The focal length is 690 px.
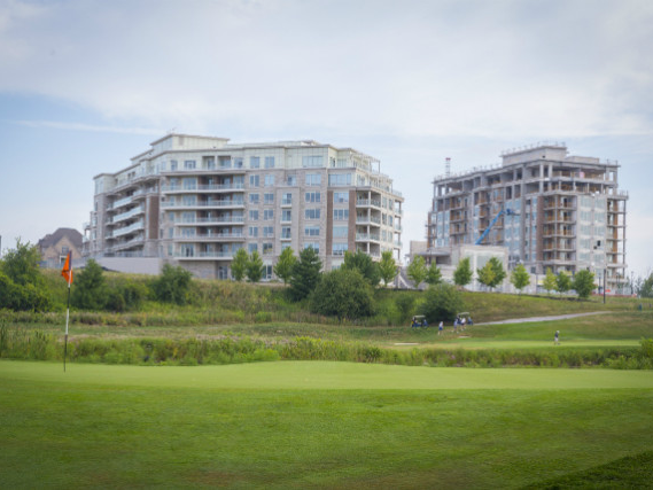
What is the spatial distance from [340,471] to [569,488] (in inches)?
97.4

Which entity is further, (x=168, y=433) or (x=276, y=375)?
(x=276, y=375)

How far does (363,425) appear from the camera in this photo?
10.1 m

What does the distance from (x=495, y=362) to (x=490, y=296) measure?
44698 millimetres

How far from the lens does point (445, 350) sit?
101 ft

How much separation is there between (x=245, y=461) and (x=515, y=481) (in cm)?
307

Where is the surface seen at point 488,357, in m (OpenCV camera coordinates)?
(7.19, 5.00, 30.79)

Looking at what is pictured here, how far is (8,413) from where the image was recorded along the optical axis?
397 inches

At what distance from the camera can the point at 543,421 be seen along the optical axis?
34.0ft

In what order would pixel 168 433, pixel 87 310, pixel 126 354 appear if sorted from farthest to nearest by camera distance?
pixel 87 310 > pixel 126 354 > pixel 168 433

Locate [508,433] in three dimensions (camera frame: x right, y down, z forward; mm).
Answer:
(2549, 2630, 9681)

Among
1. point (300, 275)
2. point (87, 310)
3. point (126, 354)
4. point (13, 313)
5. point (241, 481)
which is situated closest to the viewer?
point (241, 481)

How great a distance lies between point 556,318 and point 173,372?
49.3m

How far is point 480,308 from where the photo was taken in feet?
224

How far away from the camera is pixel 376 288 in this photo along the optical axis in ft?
251

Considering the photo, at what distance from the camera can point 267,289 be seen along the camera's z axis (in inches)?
2904

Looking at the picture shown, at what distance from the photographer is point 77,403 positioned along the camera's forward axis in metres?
11.1

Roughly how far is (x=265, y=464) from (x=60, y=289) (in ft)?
191

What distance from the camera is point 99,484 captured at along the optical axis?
23.3ft

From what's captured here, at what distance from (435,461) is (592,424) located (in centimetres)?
320

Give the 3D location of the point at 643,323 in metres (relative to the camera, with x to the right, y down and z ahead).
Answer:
(24.46, 6.03, 53.50)

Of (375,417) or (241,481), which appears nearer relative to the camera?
(241,481)

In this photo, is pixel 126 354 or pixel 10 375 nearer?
pixel 10 375
